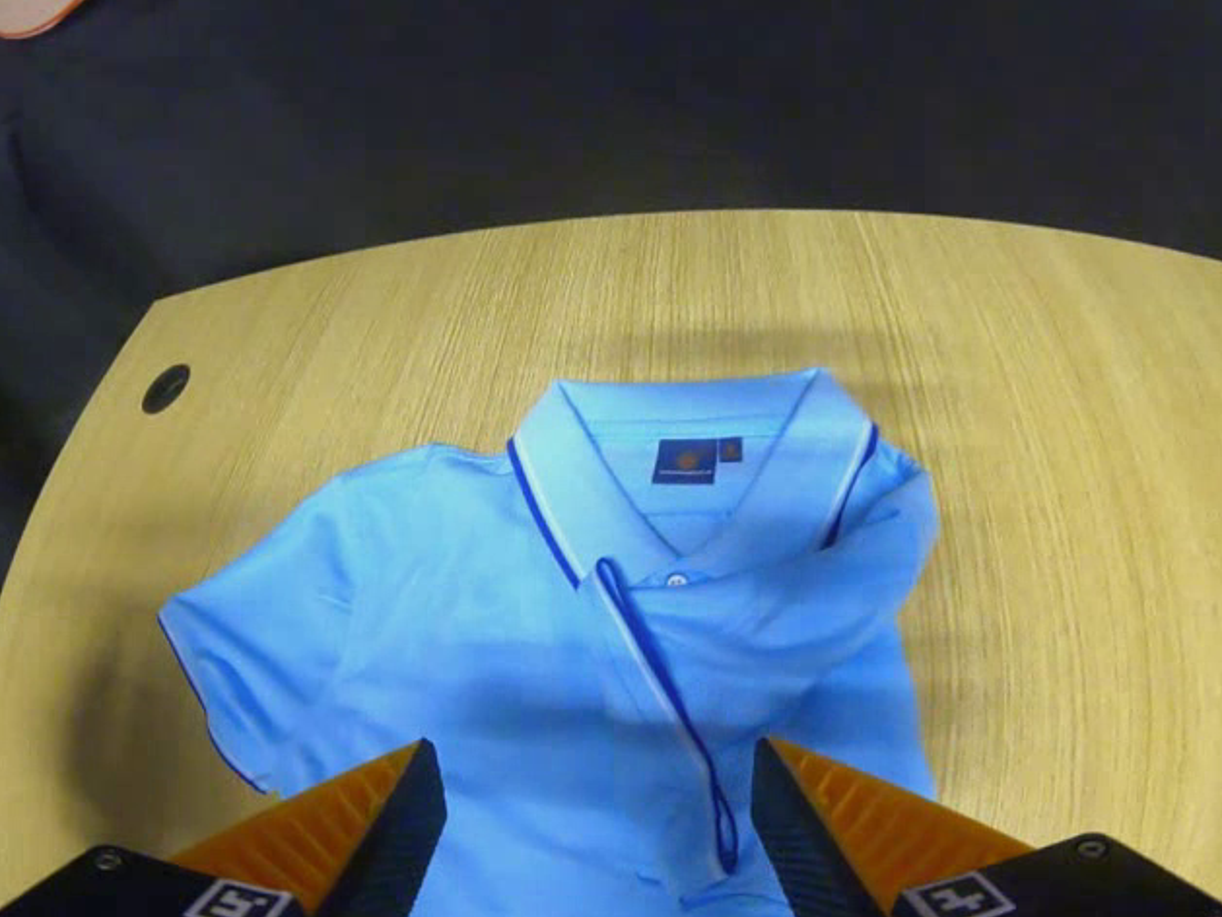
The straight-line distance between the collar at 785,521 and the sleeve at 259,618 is 26.9 cm.
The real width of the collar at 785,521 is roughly 15.7 cm.
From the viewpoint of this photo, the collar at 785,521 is 25.9 cm away.
